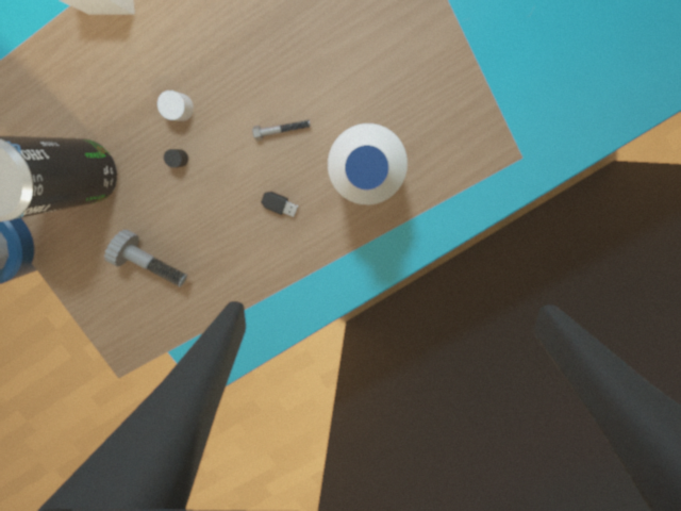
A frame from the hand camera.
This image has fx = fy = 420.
How far away from the viewer does point (641, 262) sit (m)?
Answer:
0.641
How far back from the bottle at (367, 164) is the plug at (278, 203) along the optical axis (m)?
Answer:
0.141
What depth would a depth sensor at the camera report for the bolt at (278, 129) (m)?
Answer:
0.407
distance from camera to the cylinder at (175, 105) (m)?
Answer:
0.397
Does the can at (52, 175) lie farther from the camera than the cap at (176, 158)? Return a boolean.
Answer:
False
